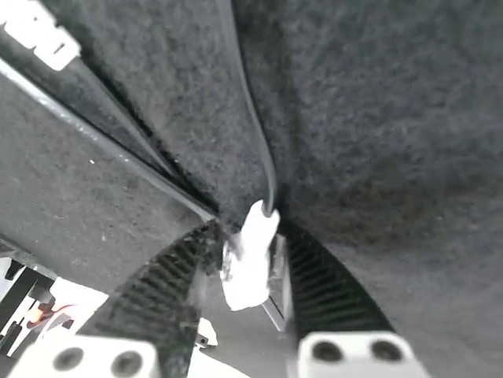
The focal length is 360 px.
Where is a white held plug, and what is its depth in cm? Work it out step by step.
Pixel: (250, 268)
Edge pixels: (223, 252), (270, 258)
Apparent size = sqrt((270 - 223)**2 + (258 - 252)**2) = 47 px
Real size ~ 1.7 cm
Depth = focal length * real size / apparent size = 360 * 1.7 / 47 = 13.0 cm
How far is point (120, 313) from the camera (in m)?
0.087
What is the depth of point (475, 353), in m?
0.156
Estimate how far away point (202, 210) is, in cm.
13.0
